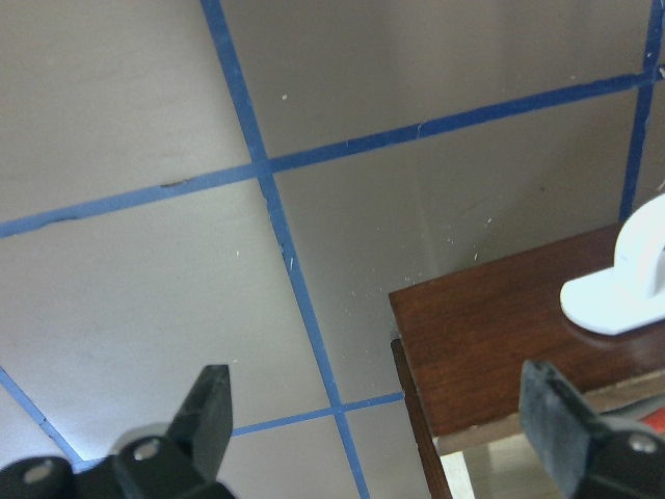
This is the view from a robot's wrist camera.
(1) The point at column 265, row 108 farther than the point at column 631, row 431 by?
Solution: 18.0 cm
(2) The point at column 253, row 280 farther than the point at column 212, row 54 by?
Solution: 8.4 cm
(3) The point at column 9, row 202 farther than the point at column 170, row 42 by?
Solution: 3.9 cm
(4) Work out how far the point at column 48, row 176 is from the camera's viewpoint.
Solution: 28.6 cm
